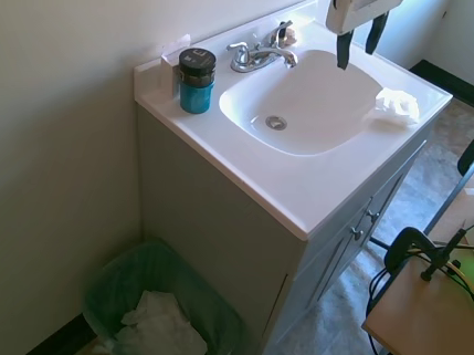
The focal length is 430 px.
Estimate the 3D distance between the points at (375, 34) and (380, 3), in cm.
8.6
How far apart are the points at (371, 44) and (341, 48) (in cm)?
10.0
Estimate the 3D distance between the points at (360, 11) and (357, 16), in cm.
1.0
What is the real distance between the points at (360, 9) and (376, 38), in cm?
12.8
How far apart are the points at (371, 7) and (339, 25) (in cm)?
8.4
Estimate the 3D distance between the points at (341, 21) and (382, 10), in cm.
12.0
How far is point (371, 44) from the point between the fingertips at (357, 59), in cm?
4.4
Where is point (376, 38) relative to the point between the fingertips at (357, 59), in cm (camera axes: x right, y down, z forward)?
3.5, -4.1, -1.1
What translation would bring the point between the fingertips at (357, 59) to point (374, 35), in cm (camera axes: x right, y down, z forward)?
3.1, -4.5, -0.9
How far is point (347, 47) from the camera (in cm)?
81.6
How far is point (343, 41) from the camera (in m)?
0.815
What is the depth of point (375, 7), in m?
0.792
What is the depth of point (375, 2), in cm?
78.5
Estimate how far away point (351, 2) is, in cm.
73.6
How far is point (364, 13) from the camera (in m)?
0.780
